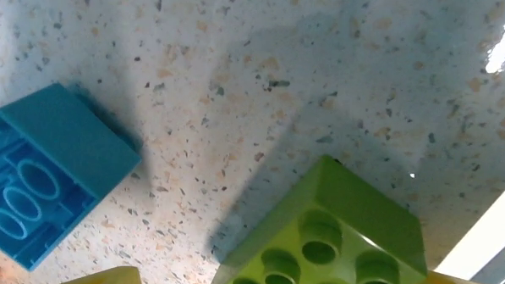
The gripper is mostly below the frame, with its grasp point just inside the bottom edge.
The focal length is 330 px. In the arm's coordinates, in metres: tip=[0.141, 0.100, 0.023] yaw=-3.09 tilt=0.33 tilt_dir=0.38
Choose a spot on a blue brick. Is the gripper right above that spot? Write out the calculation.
Blue brick: at (46, 174)
Spot straight below the gripper: (263, 282)
Offset right in the picture ≈ -0.061 m
Offset up in the picture ≈ 0.028 m
Picture right, in the arm's axes = (cos(yaw), sin(yaw)) = (cos(-3.09), sin(-3.09)) = (-0.999, -0.052)
Picture up, in the arm's axes = (-sin(yaw), cos(yaw)) = (0.052, -0.999)
Move = offset right × picture right + offset up × picture up = -0.061 × (-0.999, -0.052) + 0.028 × (0.052, -0.999) = (0.062, -0.025) m
Target = tip + move = (0.141, 0.100) + (0.062, -0.025) = (0.203, 0.075) m
Length of the move = √(0.062² + (-0.025)²) = 0.067 m
Lined up (within 0.02 m)? 0.067 ≥ 0.02, so no
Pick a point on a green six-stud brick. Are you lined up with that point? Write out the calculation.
Green six-stud brick: at (320, 266)
Spot straight below the gripper: (263, 282)
Offset right in the picture ≈ 0.015 m
Offset up in the picture ≈ 0.015 m
Picture right, in the arm's axes = (cos(yaw), sin(yaw)) = (cos(-3.09), sin(-3.09)) = (-0.999, -0.052)
Picture up, in the arm's axes = (-sin(yaw), cos(yaw)) = (0.052, -0.999)
Move = offset right × picture right + offset up × picture up = 0.015 × (-0.999, -0.052) + 0.015 × (0.052, -0.999) = (-0.014, -0.016) m
Target = tip + move = (0.141, 0.100) + (-0.014, -0.016) = (0.127, 0.084) m
Length of the move = √((-0.014)² + (-0.016)²) = 0.021 m
Lined up (within 0.02 m)? 0.021 ≥ 0.02, so no
